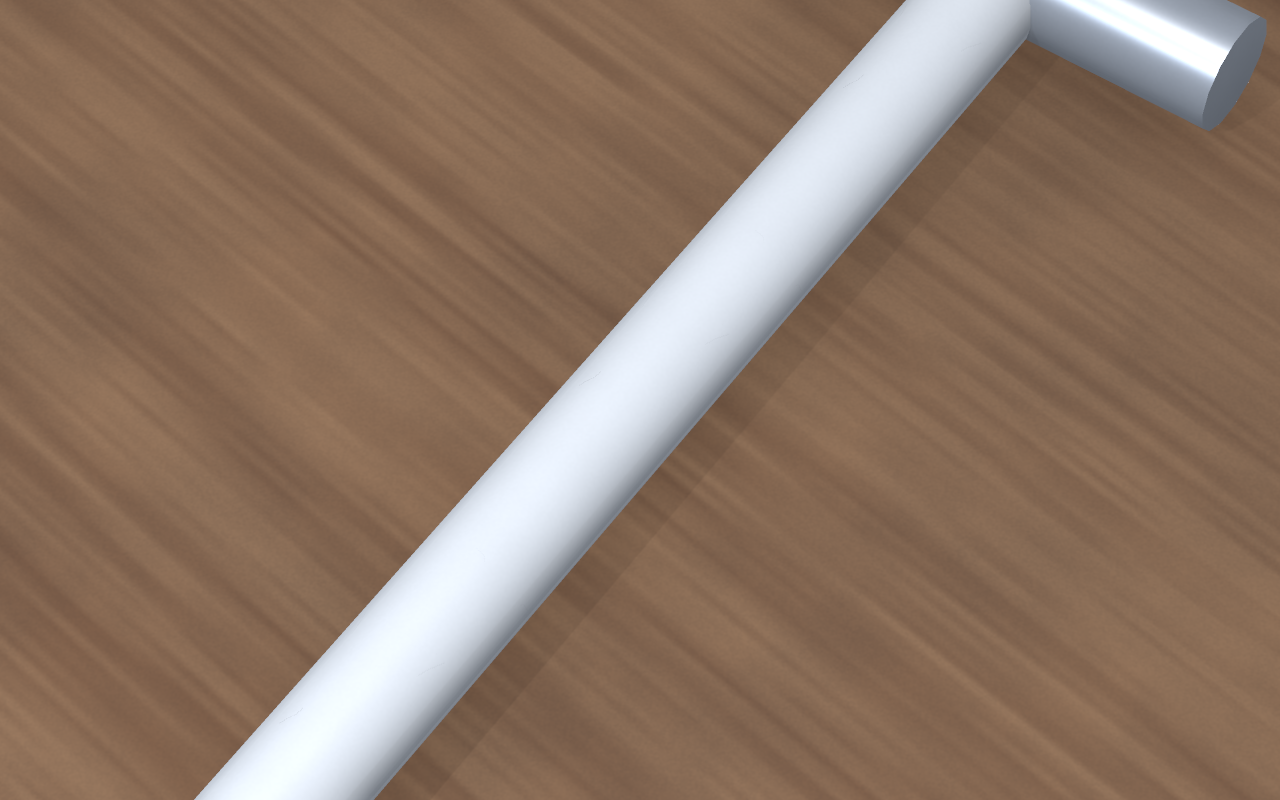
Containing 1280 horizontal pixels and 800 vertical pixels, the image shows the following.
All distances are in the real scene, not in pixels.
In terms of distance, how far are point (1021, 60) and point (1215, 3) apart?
47 mm

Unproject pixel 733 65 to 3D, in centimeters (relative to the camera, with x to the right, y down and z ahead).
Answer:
(2.0, -7.3, 77.5)

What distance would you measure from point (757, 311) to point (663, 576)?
0.188ft

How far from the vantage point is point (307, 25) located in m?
0.784

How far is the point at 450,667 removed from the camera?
66.3 cm

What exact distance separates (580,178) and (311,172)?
5.8 centimetres

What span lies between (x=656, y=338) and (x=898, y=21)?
0.099m

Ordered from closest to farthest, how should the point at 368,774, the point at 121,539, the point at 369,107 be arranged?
the point at 368,774
the point at 121,539
the point at 369,107

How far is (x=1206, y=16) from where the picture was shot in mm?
746

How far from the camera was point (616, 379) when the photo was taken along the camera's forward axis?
0.695 meters

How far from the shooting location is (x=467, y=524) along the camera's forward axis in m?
0.676

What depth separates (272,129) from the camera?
0.766 metres

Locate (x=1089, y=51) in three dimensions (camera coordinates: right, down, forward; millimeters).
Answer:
(96, -74, 757)

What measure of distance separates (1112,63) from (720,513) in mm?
135

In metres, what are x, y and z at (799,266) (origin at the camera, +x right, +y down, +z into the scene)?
(0.032, -0.027, 0.718)

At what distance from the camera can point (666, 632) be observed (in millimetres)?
690

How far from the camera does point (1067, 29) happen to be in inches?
29.80

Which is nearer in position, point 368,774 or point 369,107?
point 368,774

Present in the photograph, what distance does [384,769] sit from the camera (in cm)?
65.6

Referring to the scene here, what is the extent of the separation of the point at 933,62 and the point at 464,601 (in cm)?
16.3

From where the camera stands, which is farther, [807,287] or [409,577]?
[807,287]

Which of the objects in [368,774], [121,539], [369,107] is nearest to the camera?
[368,774]
